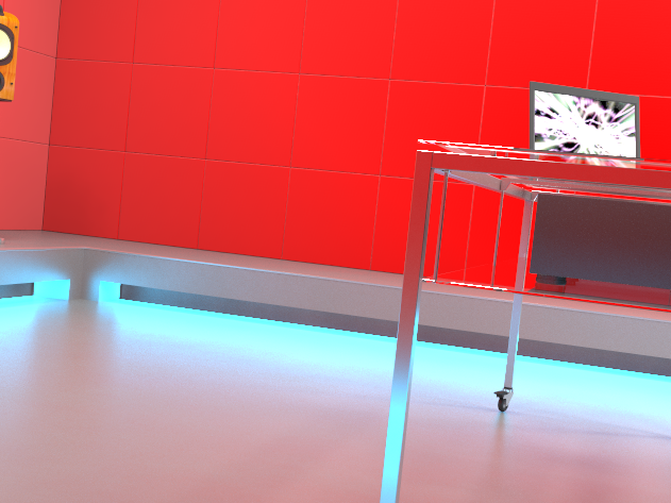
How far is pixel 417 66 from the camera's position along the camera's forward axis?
4.86 meters

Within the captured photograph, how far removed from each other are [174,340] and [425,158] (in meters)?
2.38

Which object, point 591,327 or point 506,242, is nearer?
point 591,327

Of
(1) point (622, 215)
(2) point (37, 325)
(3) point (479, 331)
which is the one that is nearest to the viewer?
(1) point (622, 215)

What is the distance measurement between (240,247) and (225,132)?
63 cm

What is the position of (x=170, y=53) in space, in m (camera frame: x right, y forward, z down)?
(-0.92, 5.28, -1.10)

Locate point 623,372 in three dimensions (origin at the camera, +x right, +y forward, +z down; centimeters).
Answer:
(121, 393, 51)

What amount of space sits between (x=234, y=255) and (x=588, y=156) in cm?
383

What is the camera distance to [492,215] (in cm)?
476

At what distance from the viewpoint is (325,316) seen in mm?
4403

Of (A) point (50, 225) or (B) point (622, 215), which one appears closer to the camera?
(B) point (622, 215)

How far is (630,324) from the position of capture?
3.80 meters

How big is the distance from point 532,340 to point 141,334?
5.50ft

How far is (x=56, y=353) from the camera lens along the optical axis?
311 cm

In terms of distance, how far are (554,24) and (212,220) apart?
6.83ft

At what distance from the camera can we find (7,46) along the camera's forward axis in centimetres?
421

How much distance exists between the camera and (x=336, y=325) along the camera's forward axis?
14.4 ft

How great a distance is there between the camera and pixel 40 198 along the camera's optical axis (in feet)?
18.1

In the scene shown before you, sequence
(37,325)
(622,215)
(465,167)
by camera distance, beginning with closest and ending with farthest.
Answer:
(465,167) < (622,215) < (37,325)

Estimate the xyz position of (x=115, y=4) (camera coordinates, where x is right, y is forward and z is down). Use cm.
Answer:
(-124, 538, -139)

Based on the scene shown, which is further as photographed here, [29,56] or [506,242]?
[29,56]

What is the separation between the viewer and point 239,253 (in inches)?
204

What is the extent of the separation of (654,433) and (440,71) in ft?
8.34
